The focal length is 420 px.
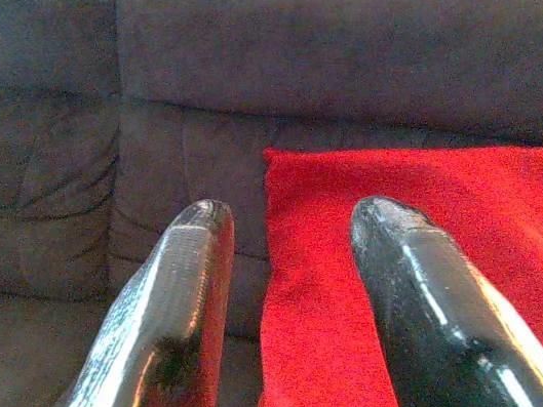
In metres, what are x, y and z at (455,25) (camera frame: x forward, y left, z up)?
(0.421, -0.188, 0.183)

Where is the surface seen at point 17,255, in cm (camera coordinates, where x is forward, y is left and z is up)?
(58.5, 35.8, -7.4)

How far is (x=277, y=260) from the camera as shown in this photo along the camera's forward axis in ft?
1.609

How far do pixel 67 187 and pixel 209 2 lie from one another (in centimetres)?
31.1

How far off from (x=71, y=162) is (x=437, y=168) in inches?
18.05

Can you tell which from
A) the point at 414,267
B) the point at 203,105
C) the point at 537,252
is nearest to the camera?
the point at 414,267

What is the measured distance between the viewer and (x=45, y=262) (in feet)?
1.925

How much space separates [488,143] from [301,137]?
211 mm

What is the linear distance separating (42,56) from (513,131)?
57.2 centimetres

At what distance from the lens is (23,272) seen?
1.935 feet

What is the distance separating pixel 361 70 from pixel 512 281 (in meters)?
0.257

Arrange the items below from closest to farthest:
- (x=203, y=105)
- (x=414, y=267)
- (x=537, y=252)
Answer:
(x=414, y=267)
(x=537, y=252)
(x=203, y=105)

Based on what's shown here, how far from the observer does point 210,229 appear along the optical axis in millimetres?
74

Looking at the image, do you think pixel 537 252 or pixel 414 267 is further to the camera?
pixel 537 252

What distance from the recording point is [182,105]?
1.709ft

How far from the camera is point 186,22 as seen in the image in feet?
1.535

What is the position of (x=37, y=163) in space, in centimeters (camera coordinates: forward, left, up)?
(55.6, 31.7, 5.4)

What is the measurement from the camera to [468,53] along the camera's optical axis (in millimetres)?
428

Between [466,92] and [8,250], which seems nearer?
[466,92]

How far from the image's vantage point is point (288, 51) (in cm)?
45.6

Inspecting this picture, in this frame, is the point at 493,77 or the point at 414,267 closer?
the point at 414,267

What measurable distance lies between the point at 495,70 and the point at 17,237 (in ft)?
2.085

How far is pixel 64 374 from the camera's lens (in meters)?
0.520
